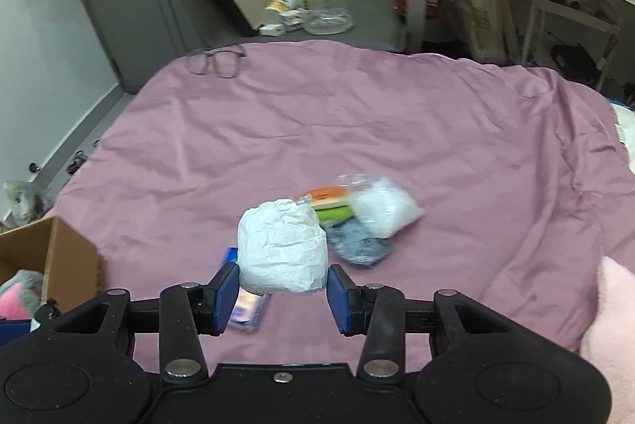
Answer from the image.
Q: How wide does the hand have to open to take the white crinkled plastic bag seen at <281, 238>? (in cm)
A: 3.7 cm
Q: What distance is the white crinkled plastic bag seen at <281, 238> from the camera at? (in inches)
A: 5.4 in
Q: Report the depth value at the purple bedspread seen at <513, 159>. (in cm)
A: 34.5 cm
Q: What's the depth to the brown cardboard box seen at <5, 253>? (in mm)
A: 321 mm
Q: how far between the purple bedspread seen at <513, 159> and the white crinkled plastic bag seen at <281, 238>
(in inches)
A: 14.0 in
